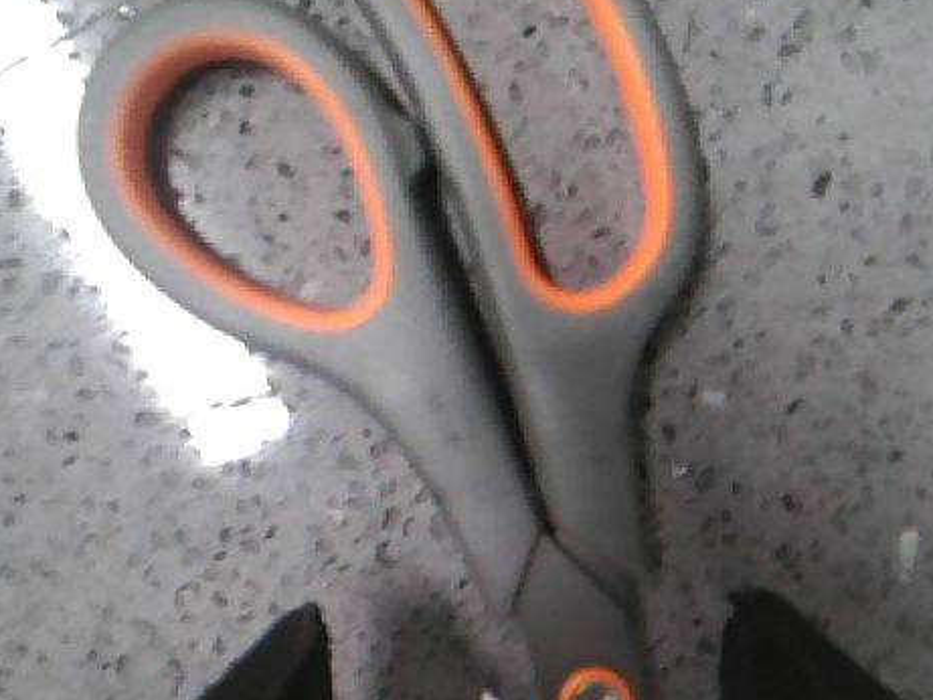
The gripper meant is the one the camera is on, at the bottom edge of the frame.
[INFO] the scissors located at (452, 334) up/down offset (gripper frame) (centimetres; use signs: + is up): 3.3
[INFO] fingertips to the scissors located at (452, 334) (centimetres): 4.6
